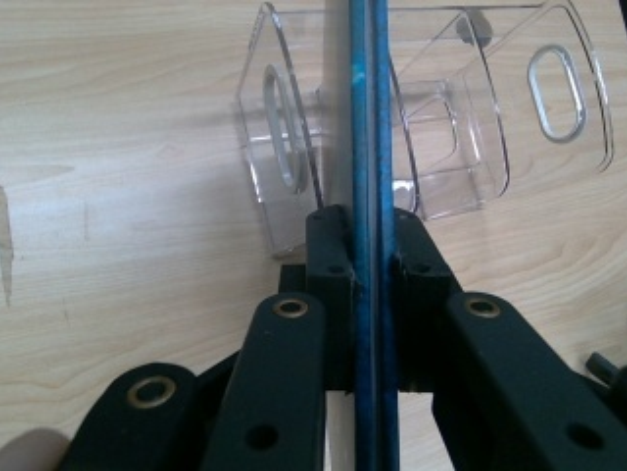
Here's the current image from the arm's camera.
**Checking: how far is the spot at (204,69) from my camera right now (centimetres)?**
Approx. 37.6 cm.

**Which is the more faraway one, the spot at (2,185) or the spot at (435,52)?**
The spot at (435,52).

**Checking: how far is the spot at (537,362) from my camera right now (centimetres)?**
Approx. 6.1 cm.

